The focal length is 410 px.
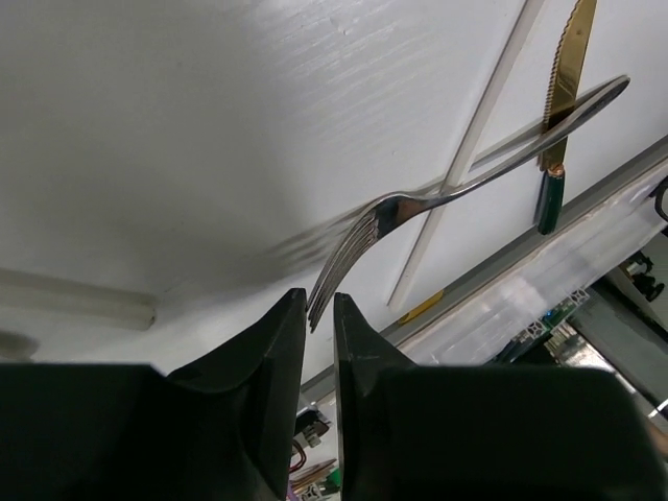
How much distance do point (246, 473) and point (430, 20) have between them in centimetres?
10.9

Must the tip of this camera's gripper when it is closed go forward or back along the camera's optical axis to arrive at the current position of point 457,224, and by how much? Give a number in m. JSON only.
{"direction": "forward", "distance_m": 0.064}

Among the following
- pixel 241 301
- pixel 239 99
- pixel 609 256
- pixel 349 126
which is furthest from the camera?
pixel 609 256

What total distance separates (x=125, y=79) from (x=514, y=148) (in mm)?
163

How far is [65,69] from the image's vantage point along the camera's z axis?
0.067 m

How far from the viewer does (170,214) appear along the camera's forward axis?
10.2 cm

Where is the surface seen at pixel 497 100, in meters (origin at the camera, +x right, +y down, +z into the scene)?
(0.057, -0.054, 0.142)

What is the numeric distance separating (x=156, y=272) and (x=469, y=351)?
520 millimetres

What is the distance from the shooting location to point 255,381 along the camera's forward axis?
0.227 feet

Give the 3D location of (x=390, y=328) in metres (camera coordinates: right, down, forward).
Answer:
(0.040, 0.052, 0.291)

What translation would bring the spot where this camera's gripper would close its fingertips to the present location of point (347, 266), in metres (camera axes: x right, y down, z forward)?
(0.011, -0.012, 0.015)

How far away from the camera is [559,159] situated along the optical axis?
0.215m

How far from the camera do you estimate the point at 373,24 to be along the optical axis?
0.308 feet

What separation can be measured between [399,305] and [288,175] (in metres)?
0.143

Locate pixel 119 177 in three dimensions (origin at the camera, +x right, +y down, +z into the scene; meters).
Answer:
(-0.046, -0.016, 0.087)

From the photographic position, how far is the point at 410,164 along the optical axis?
0.480 ft

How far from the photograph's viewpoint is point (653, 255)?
9.380ft

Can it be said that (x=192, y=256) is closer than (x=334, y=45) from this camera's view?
No

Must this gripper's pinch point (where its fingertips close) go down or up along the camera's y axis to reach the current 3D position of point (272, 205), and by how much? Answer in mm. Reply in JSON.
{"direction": "up", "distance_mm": 31}

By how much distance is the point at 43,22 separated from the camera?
0.200 feet

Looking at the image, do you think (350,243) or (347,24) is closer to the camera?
(347,24)

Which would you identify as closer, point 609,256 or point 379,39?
point 379,39

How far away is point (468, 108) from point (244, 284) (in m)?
0.098

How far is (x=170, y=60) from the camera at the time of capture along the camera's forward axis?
0.075m

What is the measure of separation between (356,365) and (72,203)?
67 mm

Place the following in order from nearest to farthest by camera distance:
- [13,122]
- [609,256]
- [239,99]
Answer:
[13,122], [239,99], [609,256]

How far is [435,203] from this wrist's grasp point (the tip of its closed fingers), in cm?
6.4
